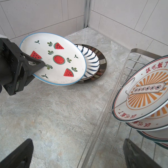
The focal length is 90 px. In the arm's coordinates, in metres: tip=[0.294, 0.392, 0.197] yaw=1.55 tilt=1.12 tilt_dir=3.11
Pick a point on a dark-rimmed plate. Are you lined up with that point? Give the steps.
Dark-rimmed plate: at (102, 64)
Where the gripper would land, going straight down: (73, 158)
Gap right in the image ~ 0.118 m
Gap up in the image ~ 0.300 m
Image right, in the arm's axes = (cos(yaw), sin(yaw)) = (cos(1.55), sin(1.55)) = (0.021, 1.000)
Image up, in the arm's axes = (-sin(yaw), cos(yaw)) = (-1.000, 0.021)
Move = gap right * image right + gap up * image up = 0.118 * (0.021, 1.000) + 0.300 * (-1.000, 0.021) = (-0.298, 0.124) m
New position = tip + move = (0.294, 0.392) + (-0.298, 0.124) = (-0.004, 0.516) m
Distance to move = sqrt((-0.298)**2 + 0.124**2) = 0.323 m
Lined up (within 0.02 m)? 0.323 >= 0.02, so no
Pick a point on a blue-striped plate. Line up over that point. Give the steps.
Blue-striped plate: at (91, 59)
Where the gripper would land, going straight down: (73, 158)
Gap right in the image ~ 0.075 m
Gap up in the image ~ 0.330 m
Image right, in the arm's axes = (cos(yaw), sin(yaw)) = (cos(1.55), sin(1.55)) = (0.021, 1.000)
Image up, in the arm's axes = (-sin(yaw), cos(yaw)) = (-1.000, 0.021)
Move = gap right * image right + gap up * image up = 0.075 * (0.021, 1.000) + 0.330 * (-1.000, 0.021) = (-0.328, 0.082) m
New position = tip + move = (0.294, 0.392) + (-0.328, 0.082) = (-0.034, 0.474) m
Distance to move = sqrt((-0.328)**2 + 0.082**2) = 0.338 m
Lined up already (within 0.02 m)? 0.338 >= 0.02, so no
